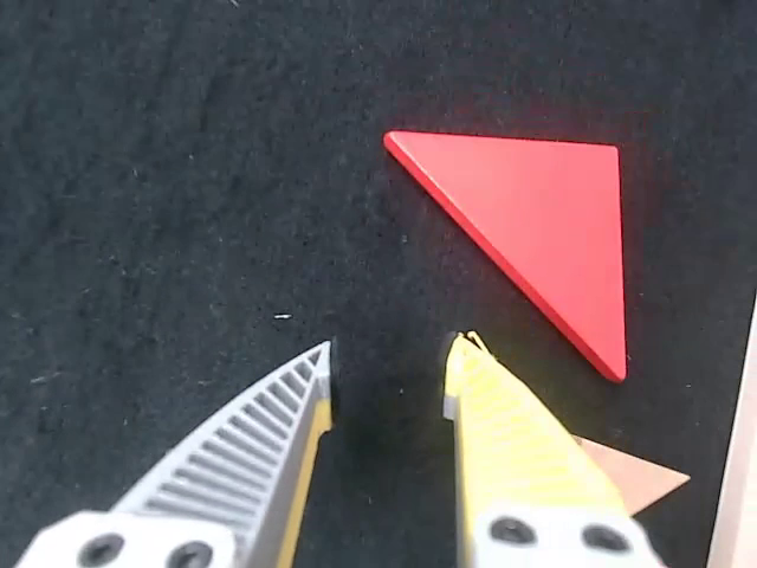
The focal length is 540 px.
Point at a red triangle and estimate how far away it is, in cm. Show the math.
Location: (532, 226)
Edge pixels: (496, 264), (617, 148)
Size in the image = √((617 - 496)² + (264 - 148)²) = 168 px
Physical size ≈ 5.1 cm
Depth = focal length · physical size / size in the image = 540 · 5.1 / 168 = 16.4 cm
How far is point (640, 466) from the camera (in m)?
0.153
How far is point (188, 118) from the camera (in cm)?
15.2
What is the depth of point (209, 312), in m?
0.146
